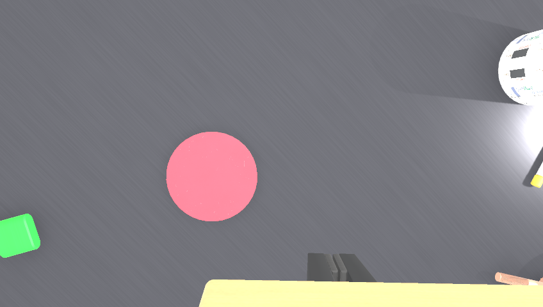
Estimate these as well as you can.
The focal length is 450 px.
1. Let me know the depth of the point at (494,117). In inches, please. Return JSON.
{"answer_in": 18.5}
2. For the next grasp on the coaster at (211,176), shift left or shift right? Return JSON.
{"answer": "left"}
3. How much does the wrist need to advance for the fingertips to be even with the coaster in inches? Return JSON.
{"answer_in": 11.9}
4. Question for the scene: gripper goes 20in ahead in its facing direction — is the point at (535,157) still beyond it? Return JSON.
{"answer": false}
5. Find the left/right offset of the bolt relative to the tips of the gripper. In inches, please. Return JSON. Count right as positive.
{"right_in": 9.6}
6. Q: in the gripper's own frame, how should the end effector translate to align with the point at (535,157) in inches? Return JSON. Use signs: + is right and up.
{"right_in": 10.5, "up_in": 0.1}
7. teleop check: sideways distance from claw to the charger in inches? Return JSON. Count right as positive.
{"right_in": -10.4}
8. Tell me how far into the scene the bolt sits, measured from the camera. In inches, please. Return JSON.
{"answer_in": 18.5}
